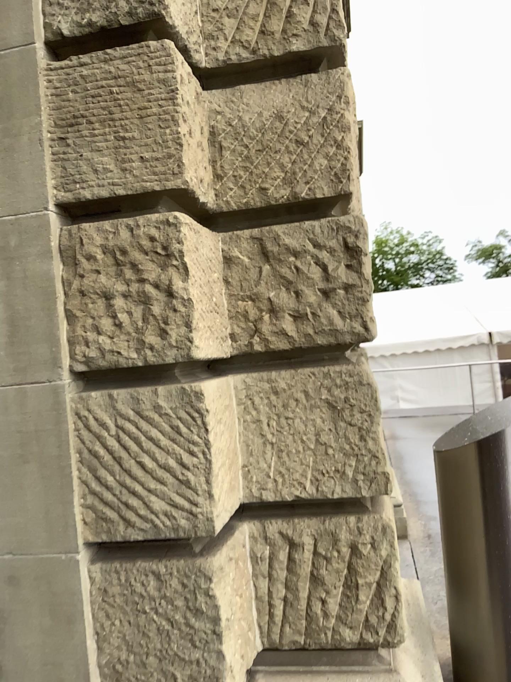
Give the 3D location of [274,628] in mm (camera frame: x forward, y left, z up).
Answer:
(1957, -60, -994)

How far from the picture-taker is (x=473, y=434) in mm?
2131

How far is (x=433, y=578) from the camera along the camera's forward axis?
3.59m

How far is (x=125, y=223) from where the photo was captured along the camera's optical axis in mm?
1685

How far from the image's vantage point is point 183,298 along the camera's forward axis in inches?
65.2

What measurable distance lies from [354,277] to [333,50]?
778mm

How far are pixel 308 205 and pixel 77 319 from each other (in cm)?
88

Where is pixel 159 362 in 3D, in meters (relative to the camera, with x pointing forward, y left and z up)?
(1.68, 0.29, -0.07)

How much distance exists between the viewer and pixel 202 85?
2086 mm

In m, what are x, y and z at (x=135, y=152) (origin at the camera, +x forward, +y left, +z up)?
(1.70, 0.36, 0.56)

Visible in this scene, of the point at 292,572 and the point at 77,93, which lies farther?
the point at 292,572

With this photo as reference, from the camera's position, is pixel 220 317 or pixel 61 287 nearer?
pixel 61 287

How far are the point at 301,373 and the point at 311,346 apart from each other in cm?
10

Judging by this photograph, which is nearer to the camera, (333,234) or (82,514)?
(82,514)

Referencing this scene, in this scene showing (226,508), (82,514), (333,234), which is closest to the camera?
(82,514)

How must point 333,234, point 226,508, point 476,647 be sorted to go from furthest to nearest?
point 476,647 → point 333,234 → point 226,508

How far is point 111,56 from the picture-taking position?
1710mm

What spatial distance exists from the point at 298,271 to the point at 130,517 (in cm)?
95

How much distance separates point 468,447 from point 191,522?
3.55 ft

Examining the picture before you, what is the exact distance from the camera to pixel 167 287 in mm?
1667

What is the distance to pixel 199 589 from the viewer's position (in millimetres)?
1645

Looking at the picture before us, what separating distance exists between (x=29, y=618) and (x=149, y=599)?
1.22ft

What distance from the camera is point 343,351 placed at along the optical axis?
1961 millimetres
